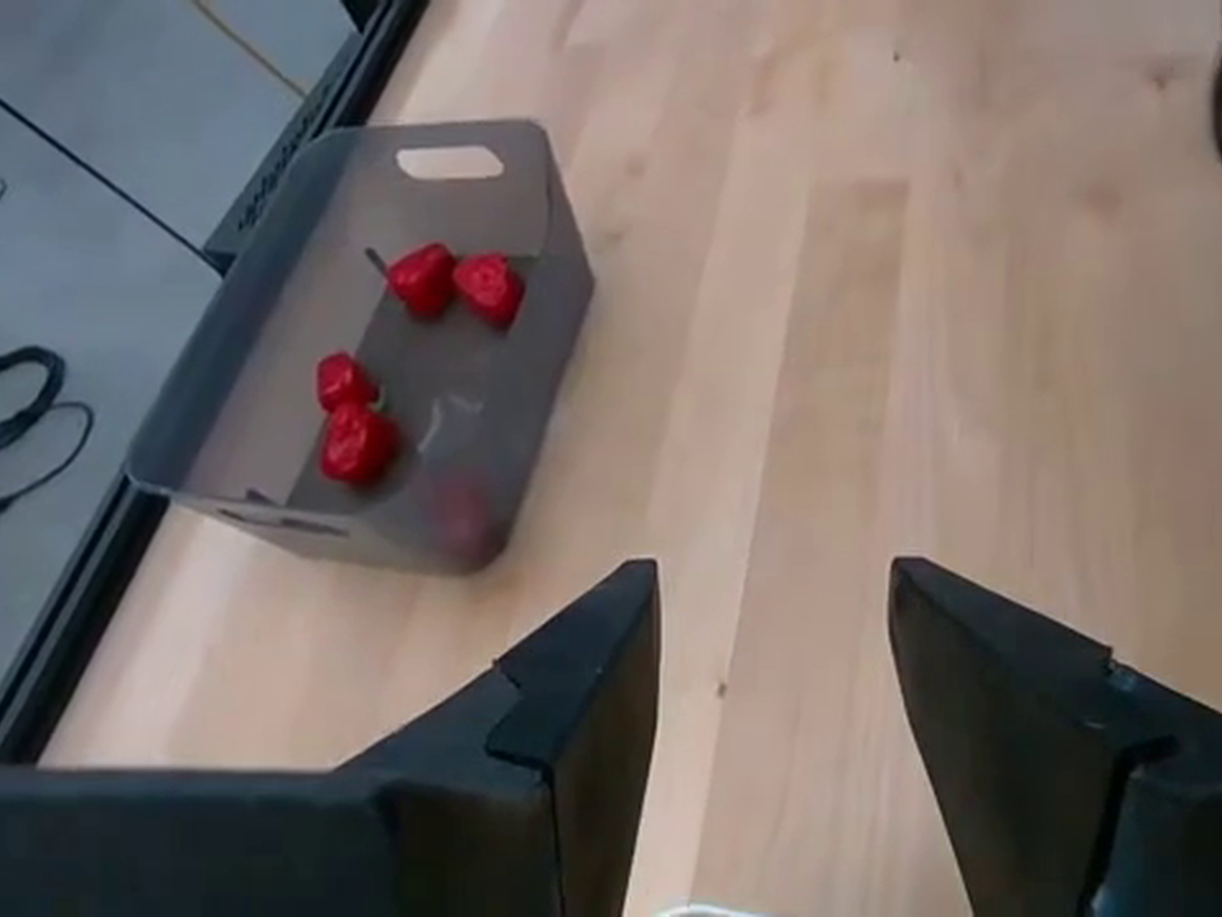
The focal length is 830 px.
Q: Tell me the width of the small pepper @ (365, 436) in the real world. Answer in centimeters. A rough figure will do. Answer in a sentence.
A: The physical width of the small pepper @ (365, 436) comes out to 3cm.
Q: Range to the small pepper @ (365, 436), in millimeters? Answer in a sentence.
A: The small pepper @ (365, 436) lies at roughly 373mm from the camera.
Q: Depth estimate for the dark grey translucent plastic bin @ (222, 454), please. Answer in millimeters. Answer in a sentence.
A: Seen from the camera, the dark grey translucent plastic bin @ (222, 454) lies at a depth of 359mm.
